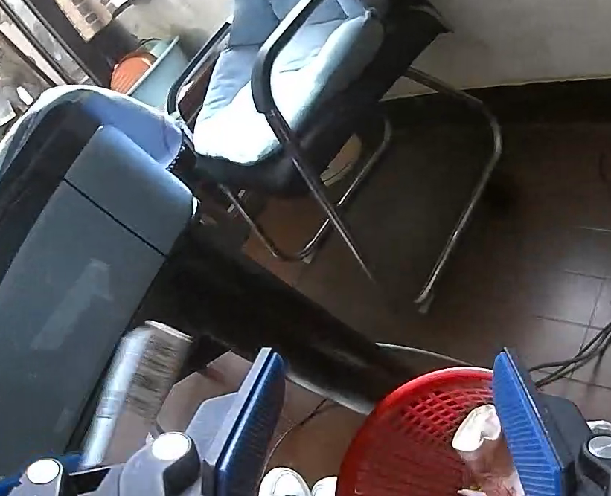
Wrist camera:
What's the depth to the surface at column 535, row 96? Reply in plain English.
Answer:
The surface at column 535, row 96 appears at a camera distance of 93.4 centimeters.
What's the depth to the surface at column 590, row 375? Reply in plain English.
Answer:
The surface at column 590, row 375 lies at roughly 61.7 centimeters from the camera.
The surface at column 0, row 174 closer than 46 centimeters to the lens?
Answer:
Yes
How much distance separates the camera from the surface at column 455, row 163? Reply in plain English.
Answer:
The distance between the lens and the surface at column 455, row 163 is 112.0 centimeters.
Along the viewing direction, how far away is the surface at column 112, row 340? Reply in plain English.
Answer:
The distance between the lens and the surface at column 112, row 340 is 25.4 centimeters.
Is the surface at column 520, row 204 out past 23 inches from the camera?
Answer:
Yes
